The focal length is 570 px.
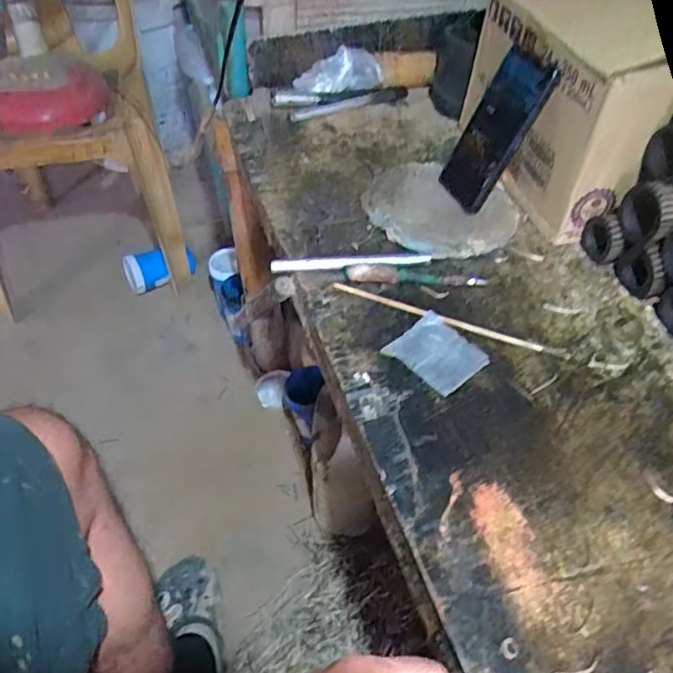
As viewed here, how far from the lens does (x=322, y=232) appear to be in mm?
625

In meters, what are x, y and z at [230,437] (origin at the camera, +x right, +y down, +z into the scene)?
(-0.198, 0.187, 1.060)

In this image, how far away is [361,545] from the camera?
0.910 m

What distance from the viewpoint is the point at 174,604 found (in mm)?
809

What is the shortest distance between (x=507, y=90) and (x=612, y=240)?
7.52 inches

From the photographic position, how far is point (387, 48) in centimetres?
85.2

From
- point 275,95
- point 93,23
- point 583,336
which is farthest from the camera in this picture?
point 93,23

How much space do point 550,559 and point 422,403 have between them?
14.8cm

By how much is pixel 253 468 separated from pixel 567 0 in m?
0.819

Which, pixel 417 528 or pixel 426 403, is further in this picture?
pixel 426 403

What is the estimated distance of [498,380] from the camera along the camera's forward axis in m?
0.491

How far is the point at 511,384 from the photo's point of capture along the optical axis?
48.8 centimetres

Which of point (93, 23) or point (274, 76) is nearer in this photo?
point (274, 76)

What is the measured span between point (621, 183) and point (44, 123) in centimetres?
93.4

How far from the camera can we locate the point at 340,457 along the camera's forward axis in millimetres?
791

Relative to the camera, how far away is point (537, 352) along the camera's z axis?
0.517 m

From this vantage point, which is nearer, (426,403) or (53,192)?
(426,403)

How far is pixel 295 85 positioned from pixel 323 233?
0.329 metres

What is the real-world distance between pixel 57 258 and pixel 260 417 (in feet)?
2.746

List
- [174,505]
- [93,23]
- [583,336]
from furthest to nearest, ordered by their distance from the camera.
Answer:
1. [93,23]
2. [174,505]
3. [583,336]

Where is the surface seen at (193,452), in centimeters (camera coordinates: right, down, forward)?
(-26.1, 21.0, 103.8)

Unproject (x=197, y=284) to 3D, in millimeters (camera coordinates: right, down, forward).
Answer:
(-325, -122, 1335)

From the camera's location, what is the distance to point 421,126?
2.581 feet
